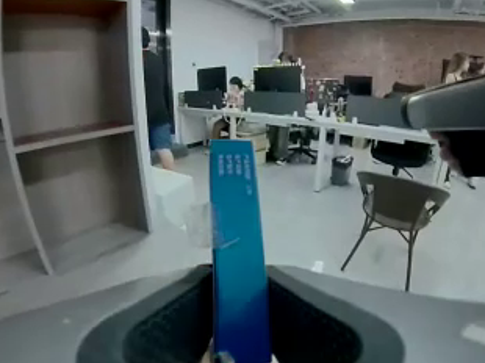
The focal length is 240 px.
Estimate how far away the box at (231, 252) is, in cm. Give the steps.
Actual size ≈ 2.1 cm
Edge pixels: (213, 253), (263, 252)
Size in the image = √((263 - 213)² + (253 - 252)²) = 50 px
Distance from the camera = focal length × actual size / size in the image = 240 × 2.1 / 50 = 10.1 cm
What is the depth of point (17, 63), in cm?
40.3
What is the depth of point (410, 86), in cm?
232.2
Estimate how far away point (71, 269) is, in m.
0.442
